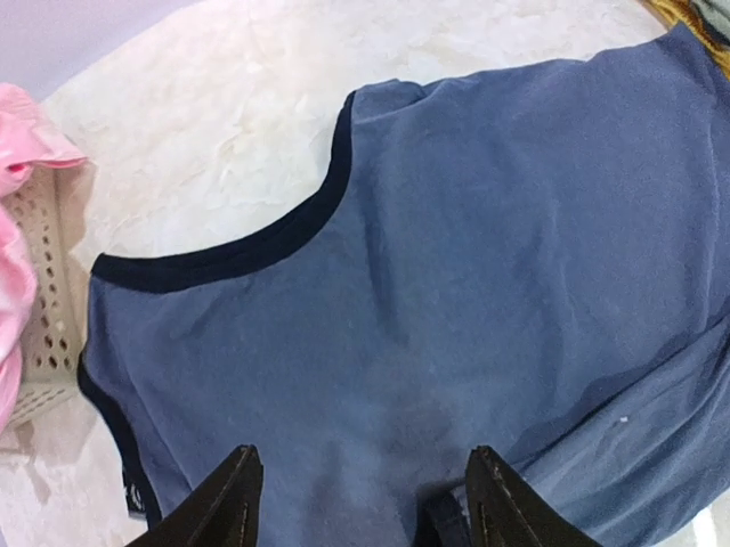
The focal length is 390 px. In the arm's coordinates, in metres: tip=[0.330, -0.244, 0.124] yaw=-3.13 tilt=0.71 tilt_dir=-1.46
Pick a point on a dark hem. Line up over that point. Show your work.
Dark hem: at (165, 274)
Going straight down, the gripper lands at: (380, 418)
Gap right in the image ≈ -0.141 m
Gap up in the image ≈ 0.085 m
Image right, in the arm's axes = (cos(yaw), sin(yaw)) = (cos(-3.13), sin(-3.13)) = (-1.000, -0.012)
Image up, in the arm's axes = (-sin(yaw), cos(yaw)) = (0.012, -1.000)
Move = gap right * image right + gap up * image up = -0.141 * (-1.000, -0.012) + 0.085 * (0.012, -1.000) = (0.142, -0.083) m
Target = tip + move = (0.330, -0.244) + (0.142, -0.083) = (0.472, -0.327) m
Distance to move = sqrt(0.142^2 + (-0.083)^2) = 0.164 m
Lined up to begin with (within 0.02 m)? 0.164 >= 0.02, so no
